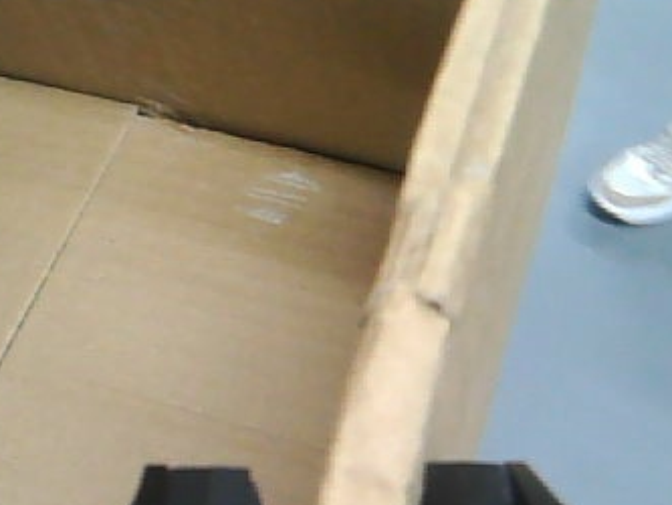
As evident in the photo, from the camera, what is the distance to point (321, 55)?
1.029ft

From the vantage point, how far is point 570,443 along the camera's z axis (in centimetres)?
102.1

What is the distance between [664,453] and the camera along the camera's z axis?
101.9 cm

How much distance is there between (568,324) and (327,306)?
76.4 centimetres

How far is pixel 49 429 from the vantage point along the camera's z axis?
311 millimetres

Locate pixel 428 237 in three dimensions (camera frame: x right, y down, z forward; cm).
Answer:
(1.1, -0.2, 12.1)

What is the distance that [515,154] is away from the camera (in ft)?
0.50

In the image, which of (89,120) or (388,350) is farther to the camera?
(89,120)

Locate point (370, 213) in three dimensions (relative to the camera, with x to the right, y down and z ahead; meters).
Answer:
(0.012, -0.014, 0.351)

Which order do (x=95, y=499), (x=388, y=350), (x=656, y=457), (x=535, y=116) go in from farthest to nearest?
(x=656, y=457)
(x=95, y=499)
(x=535, y=116)
(x=388, y=350)

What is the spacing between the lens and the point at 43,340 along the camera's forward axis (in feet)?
1.08

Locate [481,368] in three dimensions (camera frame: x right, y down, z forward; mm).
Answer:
(27, 22, 189)

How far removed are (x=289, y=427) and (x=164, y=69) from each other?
0.13 meters

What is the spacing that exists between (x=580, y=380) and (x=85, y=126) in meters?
0.77

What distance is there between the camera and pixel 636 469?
1.01 meters

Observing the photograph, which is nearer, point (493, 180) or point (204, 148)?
point (493, 180)

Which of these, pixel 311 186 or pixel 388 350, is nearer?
pixel 388 350

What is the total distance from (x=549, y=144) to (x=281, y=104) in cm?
14.4

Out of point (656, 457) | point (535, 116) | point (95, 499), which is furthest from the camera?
point (656, 457)

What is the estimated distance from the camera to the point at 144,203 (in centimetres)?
35.6

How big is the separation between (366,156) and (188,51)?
0.236 feet

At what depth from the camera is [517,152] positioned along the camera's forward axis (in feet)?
0.51

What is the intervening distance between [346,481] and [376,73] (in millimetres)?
226
